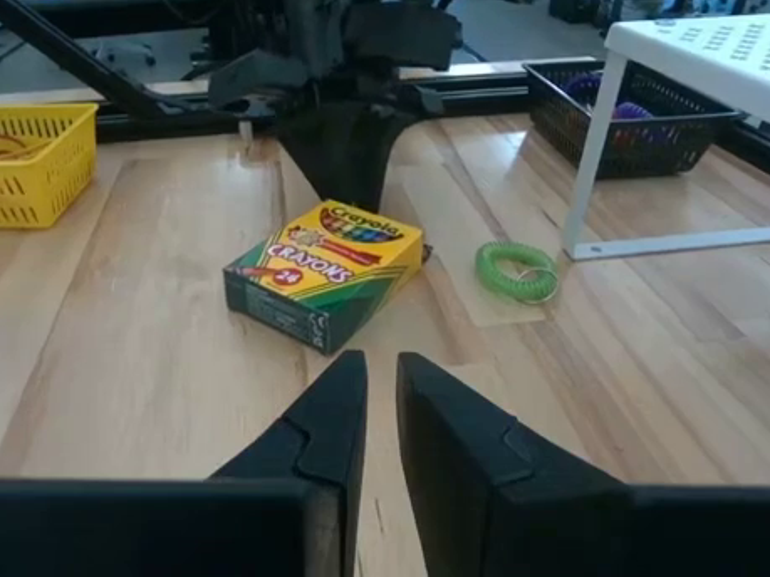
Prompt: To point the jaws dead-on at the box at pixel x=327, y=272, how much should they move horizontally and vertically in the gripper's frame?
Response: left by 16mm / down by 43mm

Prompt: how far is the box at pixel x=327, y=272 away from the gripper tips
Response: about 183mm

